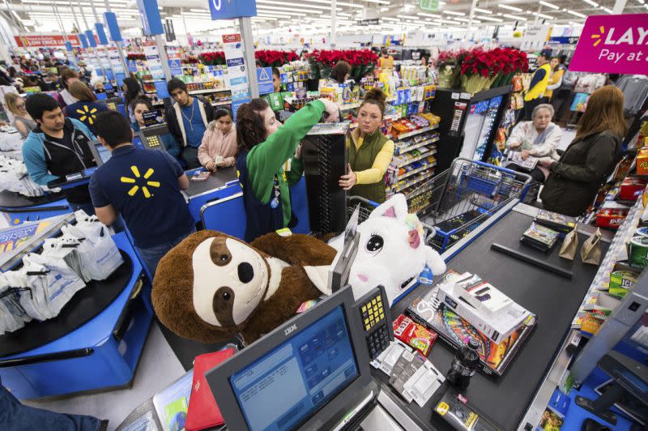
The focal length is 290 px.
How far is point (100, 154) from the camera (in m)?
3.151
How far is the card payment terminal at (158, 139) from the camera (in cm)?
309.4
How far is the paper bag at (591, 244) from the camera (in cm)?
168.5
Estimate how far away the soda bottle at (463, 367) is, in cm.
103.0
